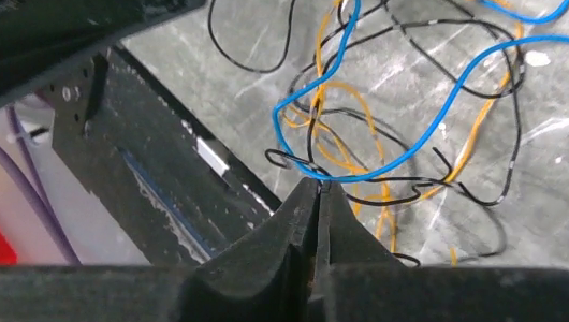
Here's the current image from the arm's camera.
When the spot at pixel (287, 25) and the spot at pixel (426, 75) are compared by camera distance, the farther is the spot at pixel (287, 25).
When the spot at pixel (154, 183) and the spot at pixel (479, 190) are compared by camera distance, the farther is the spot at pixel (154, 183).
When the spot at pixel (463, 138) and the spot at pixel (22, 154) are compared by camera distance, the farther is the spot at pixel (22, 154).
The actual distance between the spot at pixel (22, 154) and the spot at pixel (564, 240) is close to 456 millimetres.
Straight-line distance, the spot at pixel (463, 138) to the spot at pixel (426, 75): 30 millimetres.
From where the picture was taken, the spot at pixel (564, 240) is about 165 millimetres away.
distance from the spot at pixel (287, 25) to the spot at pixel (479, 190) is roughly 121 millimetres
